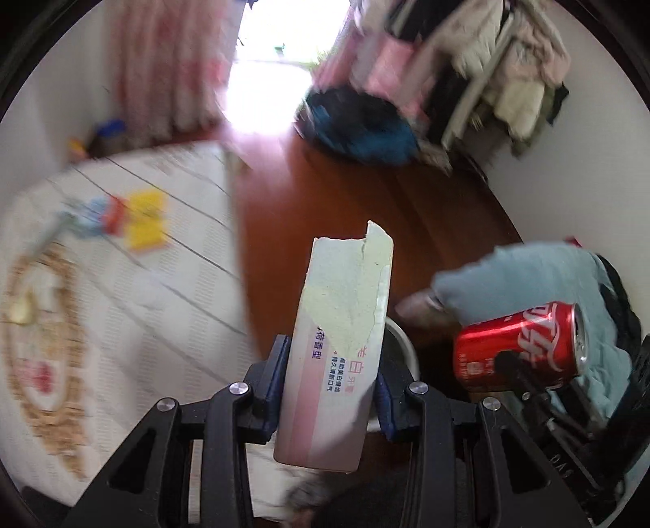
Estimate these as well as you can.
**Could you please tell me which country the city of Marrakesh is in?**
Morocco

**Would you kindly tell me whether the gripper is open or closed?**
Closed around an object

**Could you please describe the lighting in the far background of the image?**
Very bright and overexposed

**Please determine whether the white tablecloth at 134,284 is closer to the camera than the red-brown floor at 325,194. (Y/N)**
Y.

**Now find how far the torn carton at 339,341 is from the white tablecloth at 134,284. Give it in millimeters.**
285 millimeters.

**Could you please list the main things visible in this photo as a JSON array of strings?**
["pink and white carton", "red soda can", "black gripper jaws", "white patterned tablecloth", "yellow packet", "hanging clothes", "pink and white curtain", "reddish-brown floor", "light blue cloth"]

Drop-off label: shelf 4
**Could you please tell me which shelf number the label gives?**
Shelf 4

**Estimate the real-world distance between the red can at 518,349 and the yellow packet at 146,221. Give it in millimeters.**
429 millimeters.

